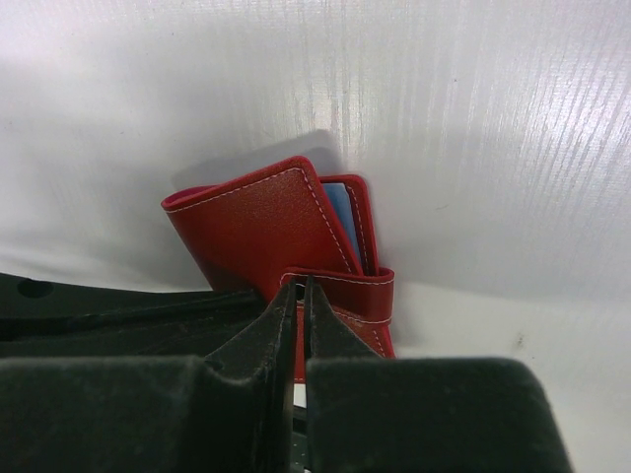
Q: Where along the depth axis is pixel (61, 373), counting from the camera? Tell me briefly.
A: Approximately 1.3 in.
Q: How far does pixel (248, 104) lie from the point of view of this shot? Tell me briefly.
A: It's about 5.2 in away.
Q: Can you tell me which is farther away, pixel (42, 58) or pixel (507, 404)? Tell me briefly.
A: That would be pixel (42, 58).
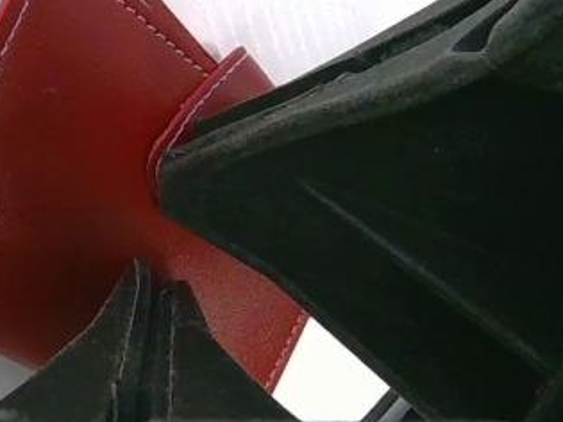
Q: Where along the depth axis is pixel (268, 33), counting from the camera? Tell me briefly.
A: Approximately 6.9 in.
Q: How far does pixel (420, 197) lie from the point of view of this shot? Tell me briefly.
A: It's about 4.0 in away.
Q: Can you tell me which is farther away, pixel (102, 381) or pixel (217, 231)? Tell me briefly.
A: That would be pixel (217, 231).
